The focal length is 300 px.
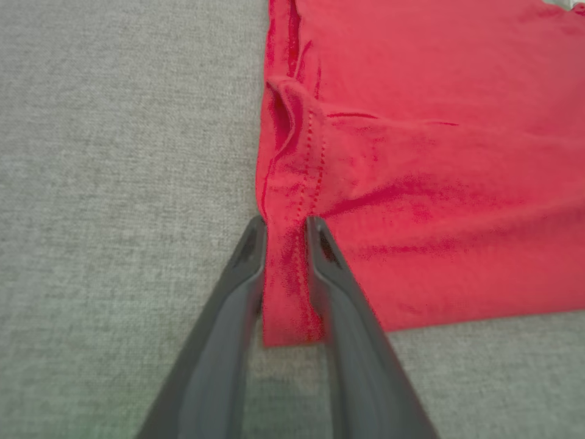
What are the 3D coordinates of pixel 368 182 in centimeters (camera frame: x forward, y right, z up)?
(10.7, 2.7, 1.3)

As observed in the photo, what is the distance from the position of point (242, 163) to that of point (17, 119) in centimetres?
8.5

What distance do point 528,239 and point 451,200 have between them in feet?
0.098

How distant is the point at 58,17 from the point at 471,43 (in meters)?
0.216

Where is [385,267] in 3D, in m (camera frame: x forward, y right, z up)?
(0.096, 0.029, -0.015)

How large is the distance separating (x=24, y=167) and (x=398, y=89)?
15.1 centimetres

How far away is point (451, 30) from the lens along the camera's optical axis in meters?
0.168

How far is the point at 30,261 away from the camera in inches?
3.13

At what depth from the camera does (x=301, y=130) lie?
10.8 centimetres

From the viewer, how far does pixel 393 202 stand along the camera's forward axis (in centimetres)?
10.7

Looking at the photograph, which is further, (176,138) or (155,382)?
(176,138)

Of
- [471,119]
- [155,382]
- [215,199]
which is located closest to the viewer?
[155,382]

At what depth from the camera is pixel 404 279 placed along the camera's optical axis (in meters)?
0.095

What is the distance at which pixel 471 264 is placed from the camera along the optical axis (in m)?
0.101

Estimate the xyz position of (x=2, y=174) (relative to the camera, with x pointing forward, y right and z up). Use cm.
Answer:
(8.9, -9.5, 1.5)

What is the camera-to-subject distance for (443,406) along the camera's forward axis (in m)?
0.084

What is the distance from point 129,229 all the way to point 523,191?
14.3 cm

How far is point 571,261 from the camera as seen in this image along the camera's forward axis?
10.8cm

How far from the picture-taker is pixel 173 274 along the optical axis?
85 millimetres

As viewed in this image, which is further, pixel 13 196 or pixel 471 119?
pixel 471 119

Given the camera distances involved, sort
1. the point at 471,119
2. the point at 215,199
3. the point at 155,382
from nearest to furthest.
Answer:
the point at 155,382
the point at 215,199
the point at 471,119

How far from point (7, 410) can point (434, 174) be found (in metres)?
0.144

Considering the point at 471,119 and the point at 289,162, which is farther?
the point at 471,119
